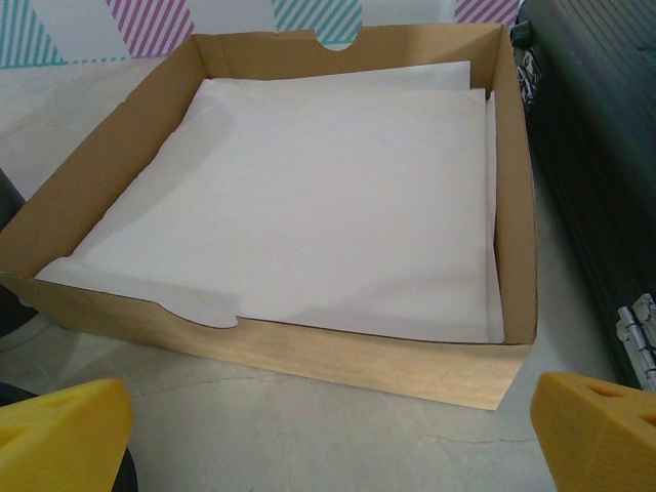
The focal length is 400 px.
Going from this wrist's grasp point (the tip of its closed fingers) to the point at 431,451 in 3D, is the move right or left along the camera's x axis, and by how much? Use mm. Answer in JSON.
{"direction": "right", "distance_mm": 38}

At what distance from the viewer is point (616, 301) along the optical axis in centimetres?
13.8

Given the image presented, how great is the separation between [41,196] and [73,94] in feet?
0.839

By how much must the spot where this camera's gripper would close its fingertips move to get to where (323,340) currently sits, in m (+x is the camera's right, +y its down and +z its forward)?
(-0.001, -0.005, 0.038)

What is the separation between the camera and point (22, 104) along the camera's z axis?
384 mm

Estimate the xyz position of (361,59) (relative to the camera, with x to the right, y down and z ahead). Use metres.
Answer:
(0.026, -0.127, 0.271)

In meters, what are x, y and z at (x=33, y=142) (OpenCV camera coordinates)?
(-0.242, -0.087, 0.333)

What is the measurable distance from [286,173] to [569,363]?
161 mm

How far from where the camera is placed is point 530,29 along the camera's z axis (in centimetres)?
23.0

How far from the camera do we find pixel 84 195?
8.32 inches

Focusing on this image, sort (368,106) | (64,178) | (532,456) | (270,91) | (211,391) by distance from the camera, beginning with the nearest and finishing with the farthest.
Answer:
(532,456) < (211,391) < (64,178) < (368,106) < (270,91)

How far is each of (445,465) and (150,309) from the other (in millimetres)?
121

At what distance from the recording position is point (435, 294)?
0.168m

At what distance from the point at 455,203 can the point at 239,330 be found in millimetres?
123

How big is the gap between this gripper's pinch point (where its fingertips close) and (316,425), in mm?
76

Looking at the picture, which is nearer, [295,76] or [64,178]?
[64,178]

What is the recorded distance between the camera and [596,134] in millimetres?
156

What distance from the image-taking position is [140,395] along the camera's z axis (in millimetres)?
177

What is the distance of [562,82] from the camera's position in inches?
7.34

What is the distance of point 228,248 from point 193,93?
15.5 centimetres

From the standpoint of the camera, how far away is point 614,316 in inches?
5.52

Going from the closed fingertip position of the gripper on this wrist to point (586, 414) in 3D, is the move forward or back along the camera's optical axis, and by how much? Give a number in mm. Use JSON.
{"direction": "back", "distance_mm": 18}

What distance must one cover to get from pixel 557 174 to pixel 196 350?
186 millimetres

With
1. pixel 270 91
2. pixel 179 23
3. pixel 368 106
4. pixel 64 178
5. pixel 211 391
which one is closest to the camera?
pixel 211 391

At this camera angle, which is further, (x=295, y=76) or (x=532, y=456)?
(x=295, y=76)

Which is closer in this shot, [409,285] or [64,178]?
[409,285]

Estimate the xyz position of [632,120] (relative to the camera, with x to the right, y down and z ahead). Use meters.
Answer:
(0.114, -0.047, 0.147)
